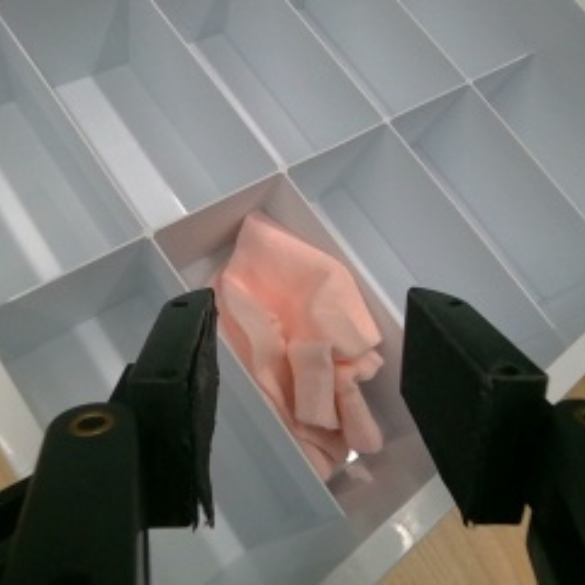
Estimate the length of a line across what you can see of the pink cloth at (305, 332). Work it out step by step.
Real span ≈ 10.0 cm
Opposite edges: (239, 234), (381, 444)
Span in the image = √((381 − 239)² + (444 − 234)²) = 254 px
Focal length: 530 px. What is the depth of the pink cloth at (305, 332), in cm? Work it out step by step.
Depth = focal length × real span / span in the image = 530 × 10.0 / 254 = 20.9 cm
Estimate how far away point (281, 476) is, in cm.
18.8
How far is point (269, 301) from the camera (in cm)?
21.0
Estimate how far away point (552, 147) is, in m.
0.290
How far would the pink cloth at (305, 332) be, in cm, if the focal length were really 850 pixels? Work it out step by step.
Depth = focal length × real span / span in the image = 850 × 10.0 / 254 = 33.5 cm
